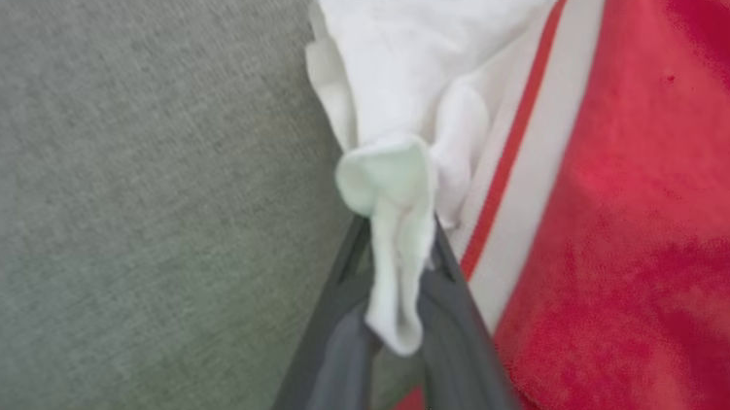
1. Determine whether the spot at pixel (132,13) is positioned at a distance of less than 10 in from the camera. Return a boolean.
True
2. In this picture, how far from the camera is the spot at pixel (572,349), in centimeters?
Somewhere near 9.1 cm.
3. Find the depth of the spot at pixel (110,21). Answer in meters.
I'd estimate 0.117 m.
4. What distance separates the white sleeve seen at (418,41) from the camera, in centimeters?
Approximately 11.9 cm.
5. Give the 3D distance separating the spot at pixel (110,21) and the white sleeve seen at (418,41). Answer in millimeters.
I get 78 mm.
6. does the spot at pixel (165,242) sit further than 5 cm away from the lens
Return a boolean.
True
